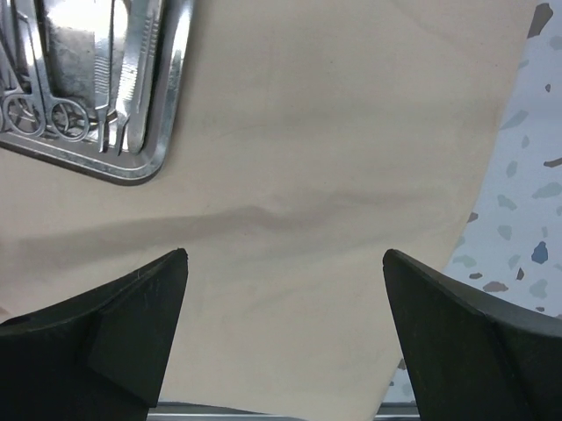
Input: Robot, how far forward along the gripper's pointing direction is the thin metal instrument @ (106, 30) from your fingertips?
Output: ~139 millimetres
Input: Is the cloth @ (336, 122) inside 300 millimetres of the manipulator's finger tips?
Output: Yep
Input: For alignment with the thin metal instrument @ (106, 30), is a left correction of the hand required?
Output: Yep
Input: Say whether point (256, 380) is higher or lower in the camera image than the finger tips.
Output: Lower
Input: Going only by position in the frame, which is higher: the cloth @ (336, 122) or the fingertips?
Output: The cloth @ (336, 122)
